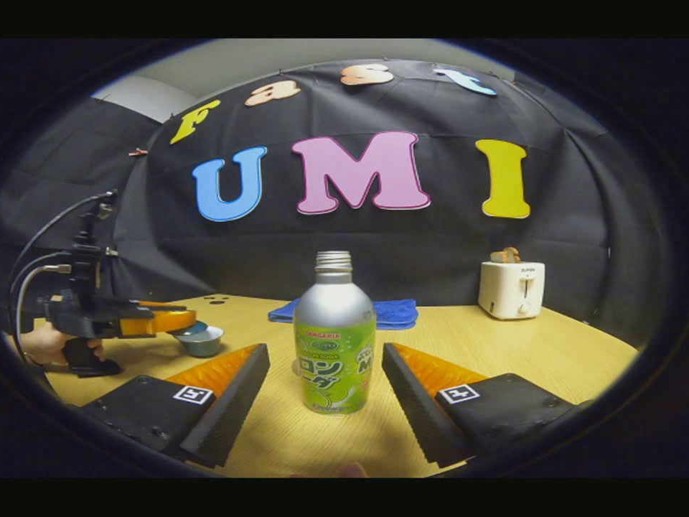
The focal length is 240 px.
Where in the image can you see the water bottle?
[334, 345]

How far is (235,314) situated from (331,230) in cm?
36.3

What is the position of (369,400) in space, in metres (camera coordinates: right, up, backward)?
(0.034, -0.186, -0.219)

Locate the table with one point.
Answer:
[526,345]

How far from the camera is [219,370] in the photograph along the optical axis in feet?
0.353

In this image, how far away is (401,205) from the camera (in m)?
0.562

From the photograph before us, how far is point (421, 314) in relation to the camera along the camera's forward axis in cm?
53.8

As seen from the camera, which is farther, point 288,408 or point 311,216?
point 311,216

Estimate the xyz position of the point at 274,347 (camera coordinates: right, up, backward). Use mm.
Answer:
(-122, -180, -364)

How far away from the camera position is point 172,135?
57.8 cm

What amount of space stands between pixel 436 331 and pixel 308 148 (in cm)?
60.4

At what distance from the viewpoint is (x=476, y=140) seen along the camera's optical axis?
19.06 inches

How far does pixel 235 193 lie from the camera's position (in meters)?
0.627

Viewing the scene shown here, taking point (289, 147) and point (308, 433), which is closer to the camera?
point (308, 433)

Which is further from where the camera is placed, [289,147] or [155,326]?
[289,147]

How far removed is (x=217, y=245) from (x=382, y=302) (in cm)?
55.4

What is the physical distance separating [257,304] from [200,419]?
61.8 centimetres

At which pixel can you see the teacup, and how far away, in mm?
(202, 341), 273 mm

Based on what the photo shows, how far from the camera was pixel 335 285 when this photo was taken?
18.8 centimetres

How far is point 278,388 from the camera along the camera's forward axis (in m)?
0.239
